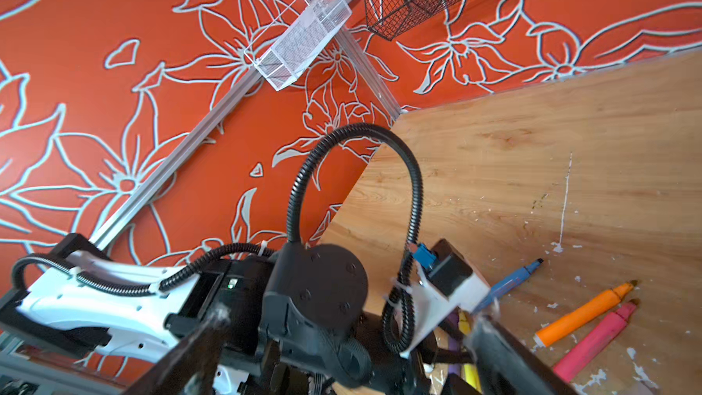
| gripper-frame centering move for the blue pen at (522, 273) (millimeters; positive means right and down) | [246, 188] |
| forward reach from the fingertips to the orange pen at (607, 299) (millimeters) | 142 |
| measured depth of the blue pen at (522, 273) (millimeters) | 366 |
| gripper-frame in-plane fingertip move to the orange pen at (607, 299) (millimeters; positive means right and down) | [295, 159] |
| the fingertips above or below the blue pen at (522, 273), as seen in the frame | below |
